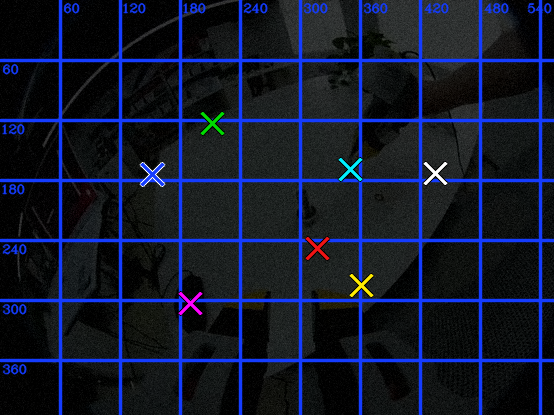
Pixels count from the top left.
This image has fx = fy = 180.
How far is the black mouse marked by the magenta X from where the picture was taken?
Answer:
24.5 cm.
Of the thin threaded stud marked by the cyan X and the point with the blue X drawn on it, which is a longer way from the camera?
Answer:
The point with the blue X drawn on it.
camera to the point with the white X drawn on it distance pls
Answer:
32.6 cm.
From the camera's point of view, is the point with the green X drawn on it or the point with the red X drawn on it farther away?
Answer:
The point with the green X drawn on it.
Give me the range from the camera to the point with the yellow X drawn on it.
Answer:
23.7 cm.
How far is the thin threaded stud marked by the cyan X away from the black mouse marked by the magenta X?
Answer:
39.1 cm.
